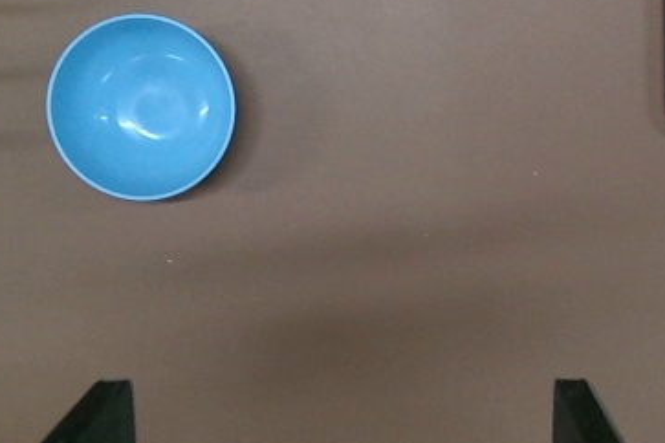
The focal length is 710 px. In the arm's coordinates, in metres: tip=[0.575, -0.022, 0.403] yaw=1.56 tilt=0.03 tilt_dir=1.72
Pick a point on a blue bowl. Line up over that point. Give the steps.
Blue bowl: pixel (138, 92)
Spot straight below the gripper: (361, 163)
Offset right in the image ≈ -0.170 m
Offset up in the image ≈ 0.060 m
Image right, in the arm's axes = (cos(yaw), sin(yaw)) = (cos(1.56), sin(1.56)) = (0.011, 1.000)
Image up, in the arm's axes = (-sin(yaw), cos(yaw)) = (-1.000, 0.011)
Move = offset right × image right + offset up × image up = -0.170 × (0.011, 1.000) + 0.060 × (-1.000, 0.011) = (-0.062, -0.169) m
Target = tip + move = (0.575, -0.022) + (-0.062, -0.169) = (0.513, -0.191) m
Distance to move = √((-0.062)² + (-0.169)²) = 0.180 m
Lined up before the move (within 0.02 m)? 0.180 ≥ 0.02, so no
